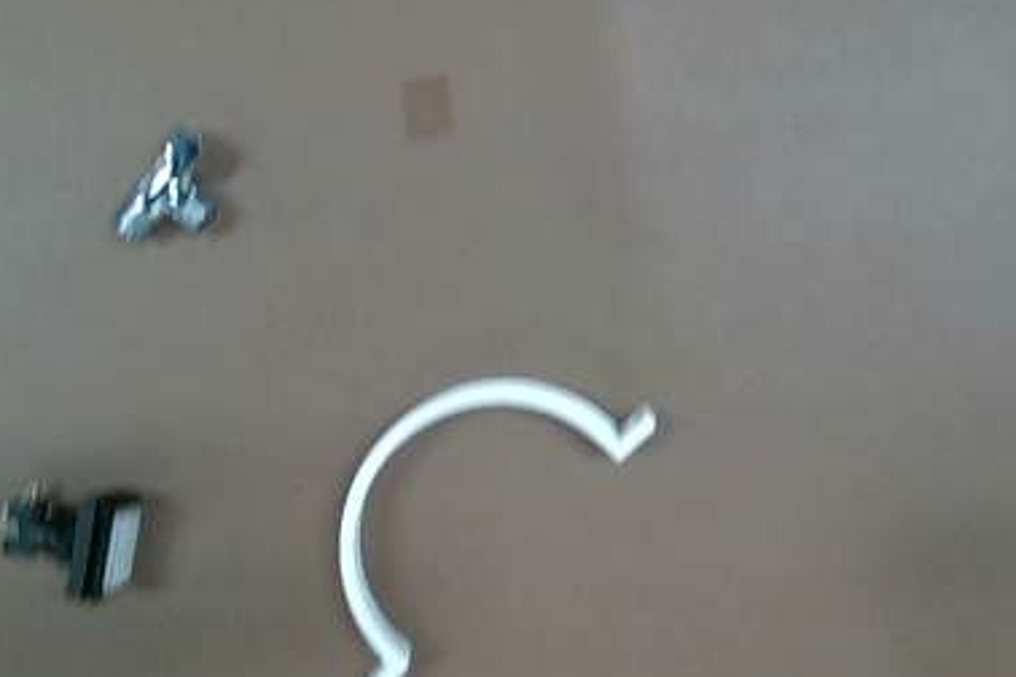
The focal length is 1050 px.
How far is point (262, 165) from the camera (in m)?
0.517
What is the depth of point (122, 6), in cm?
50.8
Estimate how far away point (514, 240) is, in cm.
52.7
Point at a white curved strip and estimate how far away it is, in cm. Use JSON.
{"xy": [614, 436], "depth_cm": 51.8}
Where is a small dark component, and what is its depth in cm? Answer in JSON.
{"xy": [95, 535], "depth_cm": 49.2}
